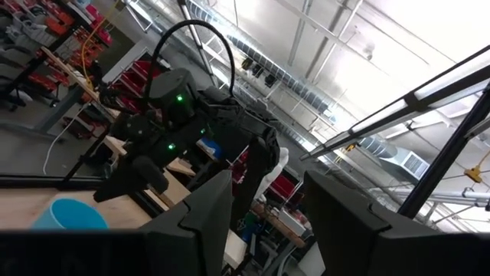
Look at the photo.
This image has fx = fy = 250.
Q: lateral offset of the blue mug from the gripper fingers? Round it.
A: 27cm left.
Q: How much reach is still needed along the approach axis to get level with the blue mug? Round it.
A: About 21cm.
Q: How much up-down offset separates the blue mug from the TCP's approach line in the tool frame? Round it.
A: 17cm down.
